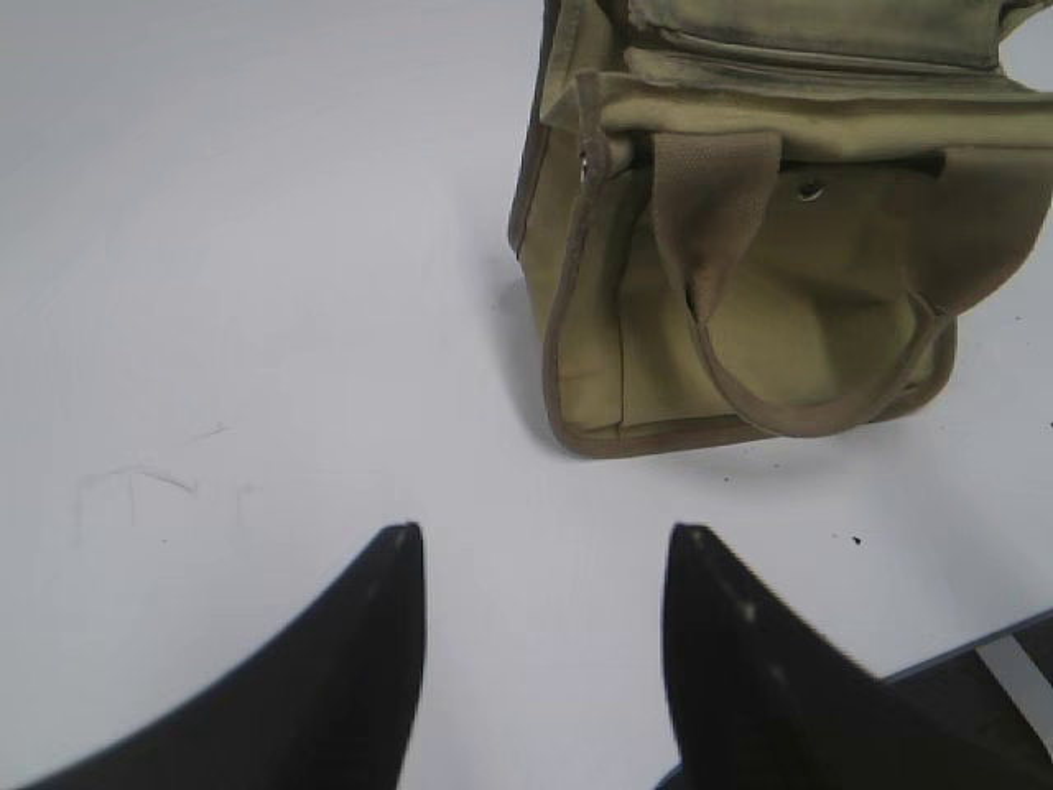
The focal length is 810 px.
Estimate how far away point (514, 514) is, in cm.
39.9
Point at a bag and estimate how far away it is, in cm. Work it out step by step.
Pixel: (741, 315)
Edge pixels: (509, 229), (1040, 229)
Span in the image = 1040 − 509 = 531 px
True span ≈ 23.8 cm
Distance from the camera = focal length × true span ÷ span in the image = 810 × 23.8 ÷ 531 = 36.3 cm
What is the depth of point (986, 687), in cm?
34.5
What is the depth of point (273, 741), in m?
0.07
